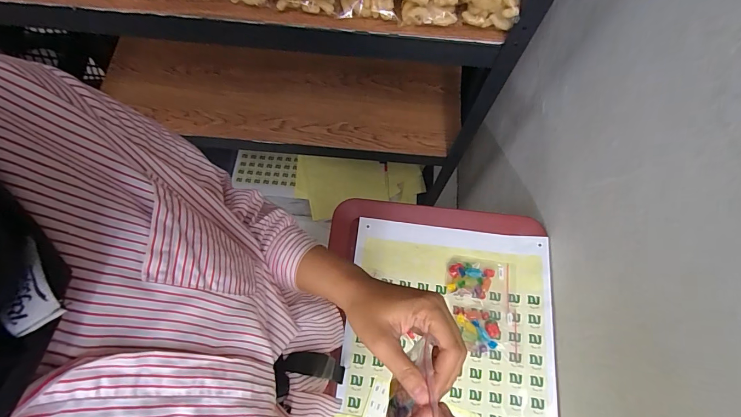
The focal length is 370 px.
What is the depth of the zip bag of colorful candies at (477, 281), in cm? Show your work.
Edge pixels: (445, 281), (509, 281)
Actual span ≈ 10.7 cm
Span in the image = 509 - 445 = 64 px
Depth = focal length · actual span / span in the image = 370 · 10.7 / 64 = 61.9 cm
